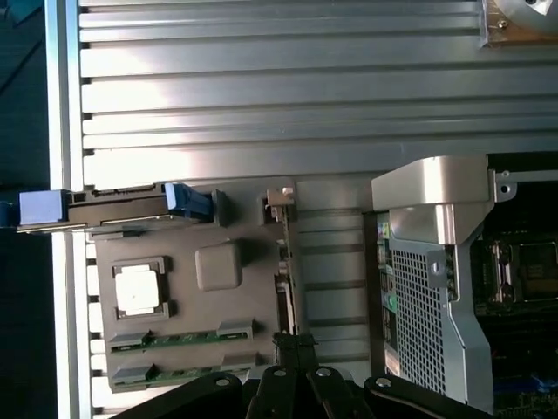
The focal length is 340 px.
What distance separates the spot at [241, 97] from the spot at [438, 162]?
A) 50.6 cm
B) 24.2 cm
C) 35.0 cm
B
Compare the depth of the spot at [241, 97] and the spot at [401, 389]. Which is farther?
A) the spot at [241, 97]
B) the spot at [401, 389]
A
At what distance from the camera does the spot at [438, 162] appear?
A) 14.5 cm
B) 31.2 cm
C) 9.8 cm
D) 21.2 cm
D
